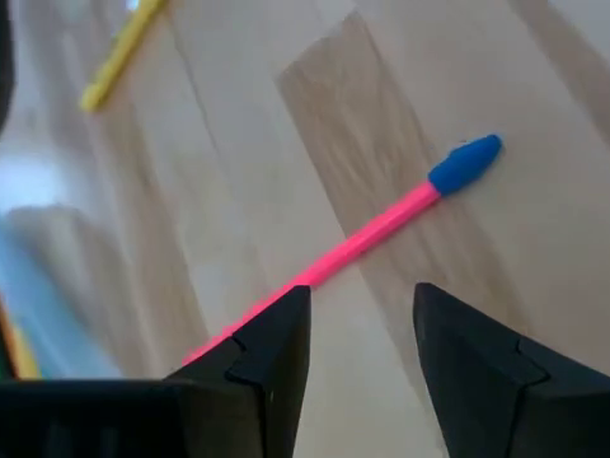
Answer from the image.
camera view, up or down, to get the fingers pointed at the blue cap up
Which way must you shift to be aligned with the yellow pen near (127, 38): left or right? left
What direction, left or right, puts the gripper in line with the blue cap? right
Forward distance along the gripper's axis, fingertips to the blue cap (inches)? Leave out the unit. 1.5
if the hand moves 20 in straight ahead, does it still fall short of the yellow pen near (127, 38) No
